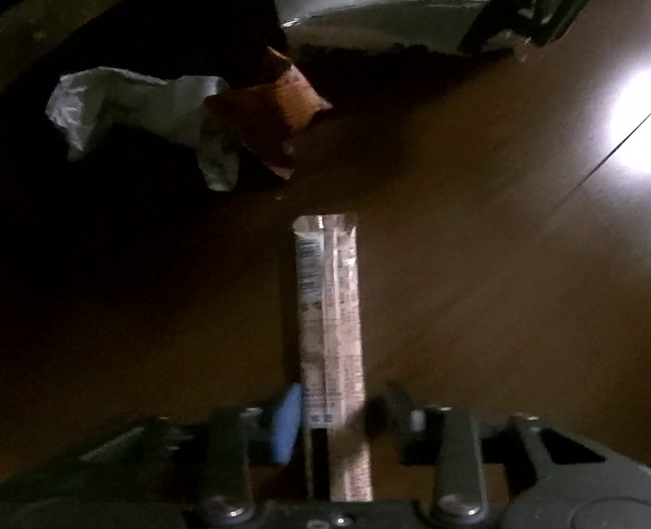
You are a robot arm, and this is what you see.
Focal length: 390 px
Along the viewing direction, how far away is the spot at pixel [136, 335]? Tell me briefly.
Somewhere near 18.7cm.
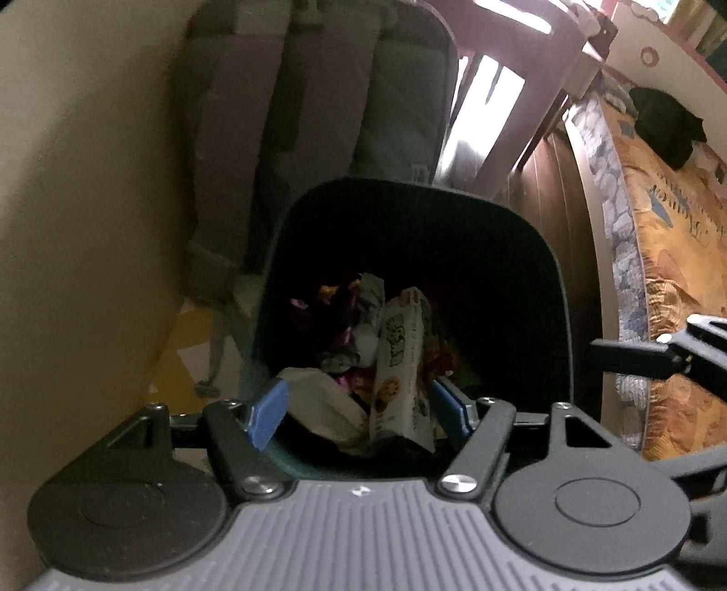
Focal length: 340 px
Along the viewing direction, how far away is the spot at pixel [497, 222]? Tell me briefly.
Somewhere near 27.0cm.
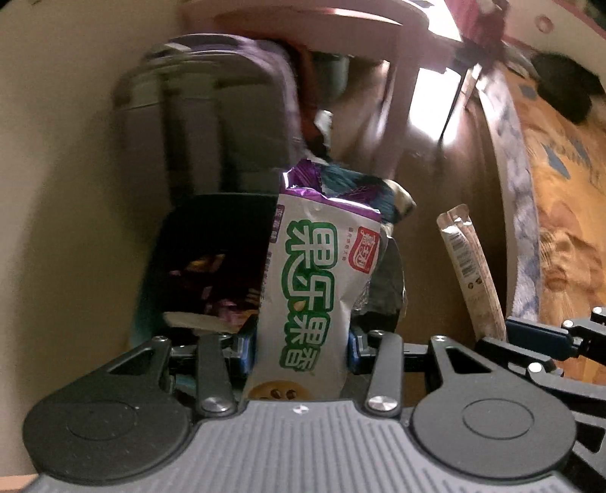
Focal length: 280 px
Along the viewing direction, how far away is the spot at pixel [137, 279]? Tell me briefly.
Somewhere near 58.2cm.
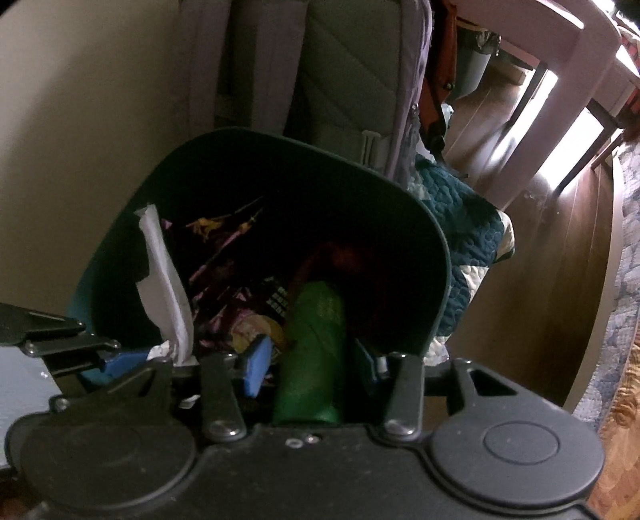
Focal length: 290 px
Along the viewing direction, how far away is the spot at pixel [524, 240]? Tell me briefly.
Somewhere near 84.5cm.
